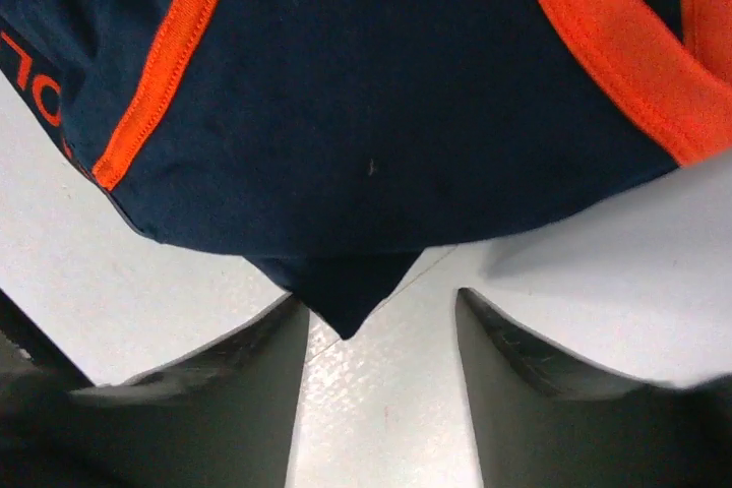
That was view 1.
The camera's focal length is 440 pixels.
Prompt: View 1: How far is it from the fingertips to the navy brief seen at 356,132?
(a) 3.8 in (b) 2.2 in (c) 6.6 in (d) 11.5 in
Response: b

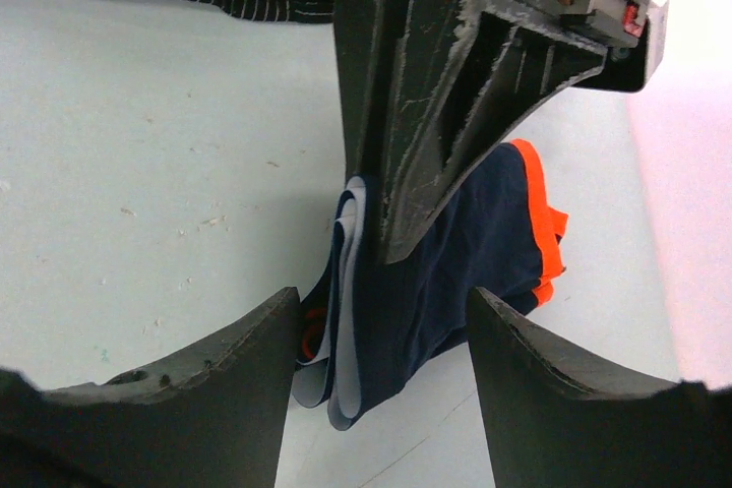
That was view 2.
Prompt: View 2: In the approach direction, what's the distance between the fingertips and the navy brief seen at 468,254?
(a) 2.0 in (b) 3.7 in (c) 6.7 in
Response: a

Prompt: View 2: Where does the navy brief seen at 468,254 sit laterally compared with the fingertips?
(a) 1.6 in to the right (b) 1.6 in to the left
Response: a

